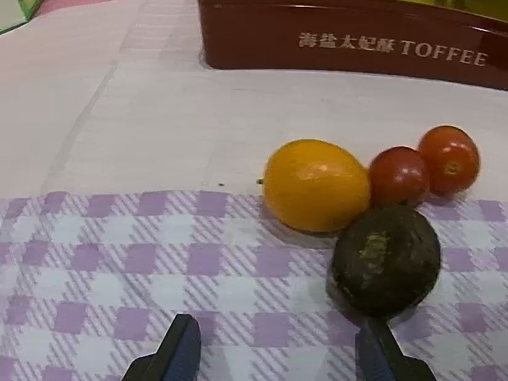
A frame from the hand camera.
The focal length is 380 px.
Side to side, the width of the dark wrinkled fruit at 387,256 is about 37 mm.
